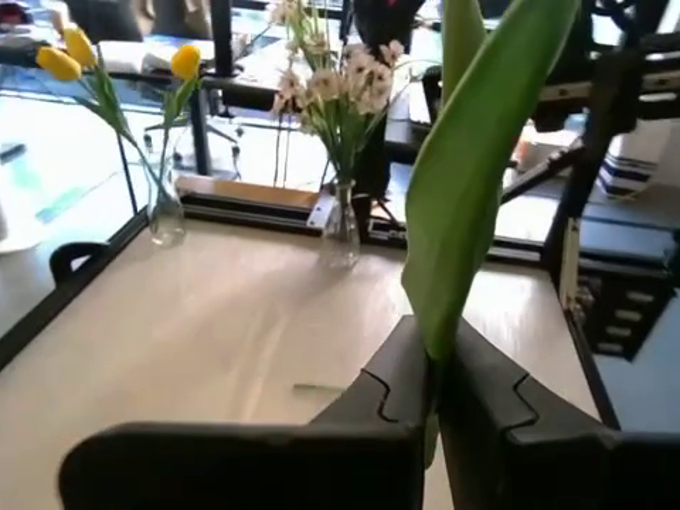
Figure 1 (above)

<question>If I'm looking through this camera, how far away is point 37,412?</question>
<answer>0.514 m.</answer>
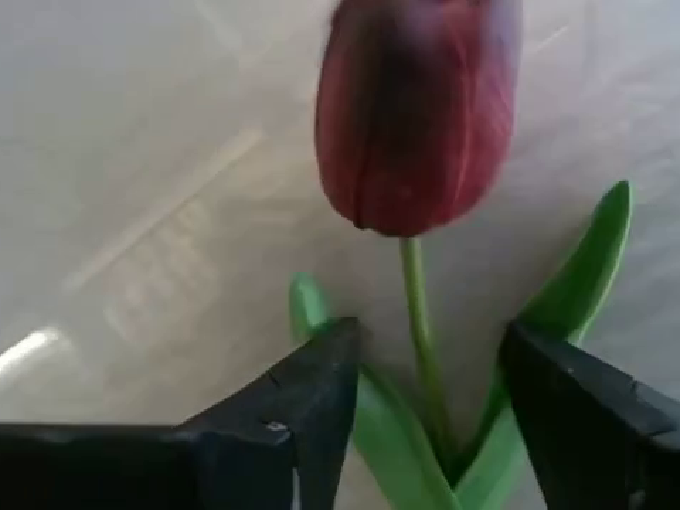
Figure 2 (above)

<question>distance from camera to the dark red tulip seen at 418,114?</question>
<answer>0.084 m.</answer>
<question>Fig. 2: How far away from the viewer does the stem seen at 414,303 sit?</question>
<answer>0.103 m.</answer>
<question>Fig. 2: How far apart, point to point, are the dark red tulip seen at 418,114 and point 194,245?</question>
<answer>0.060 m.</answer>
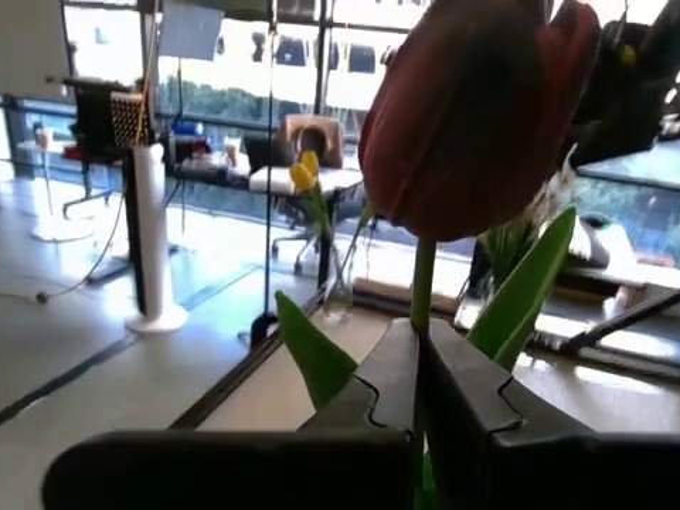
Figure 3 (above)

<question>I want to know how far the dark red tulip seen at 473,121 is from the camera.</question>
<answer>0.076 m.</answer>
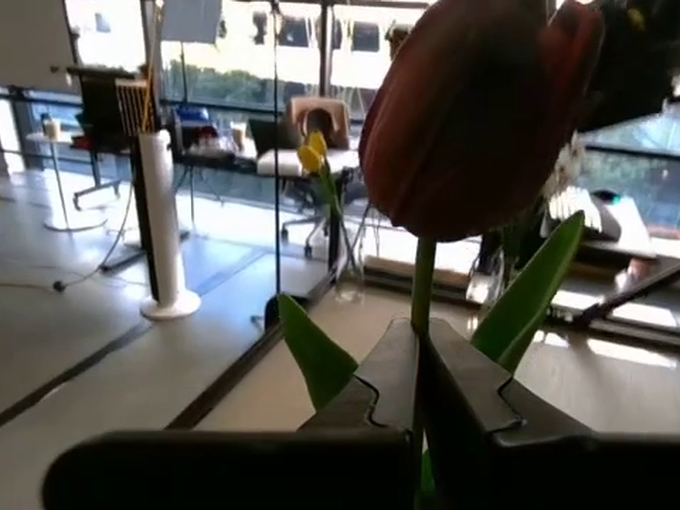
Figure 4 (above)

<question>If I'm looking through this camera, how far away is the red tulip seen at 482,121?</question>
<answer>0.077 m.</answer>
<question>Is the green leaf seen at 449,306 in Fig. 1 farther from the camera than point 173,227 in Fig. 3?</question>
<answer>No.</answer>
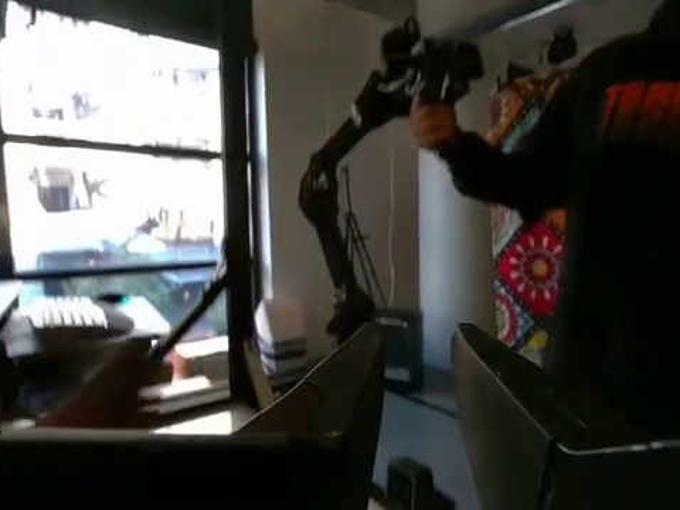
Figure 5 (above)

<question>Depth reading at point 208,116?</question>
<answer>3.374 m.</answer>
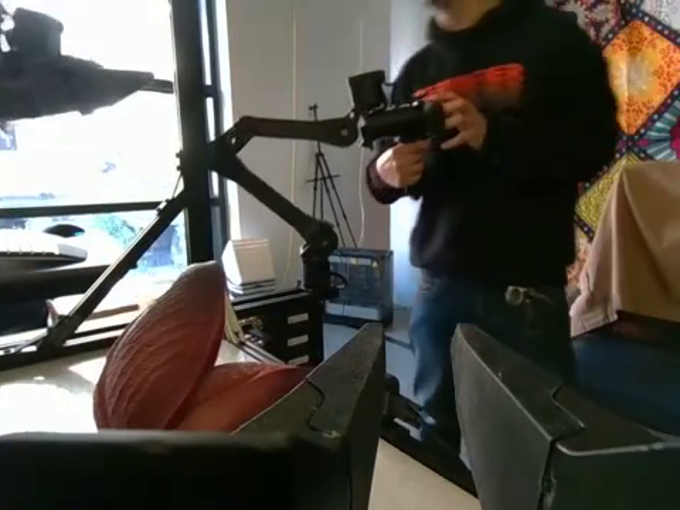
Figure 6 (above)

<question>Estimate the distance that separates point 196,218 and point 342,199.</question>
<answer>2.892 m.</answer>
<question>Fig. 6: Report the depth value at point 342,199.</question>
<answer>3.627 m.</answer>
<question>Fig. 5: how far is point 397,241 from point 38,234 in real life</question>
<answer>2.431 m.</answer>
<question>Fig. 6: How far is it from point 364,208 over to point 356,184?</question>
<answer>0.206 m.</answer>
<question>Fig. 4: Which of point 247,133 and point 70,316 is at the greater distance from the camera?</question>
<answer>Point 247,133.</answer>
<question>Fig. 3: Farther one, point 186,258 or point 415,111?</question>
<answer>Point 186,258.</answer>
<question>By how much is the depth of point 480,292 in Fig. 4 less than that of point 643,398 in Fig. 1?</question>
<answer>0.794 m.</answer>
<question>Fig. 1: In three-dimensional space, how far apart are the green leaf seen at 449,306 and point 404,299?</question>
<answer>0.625 m.</answer>
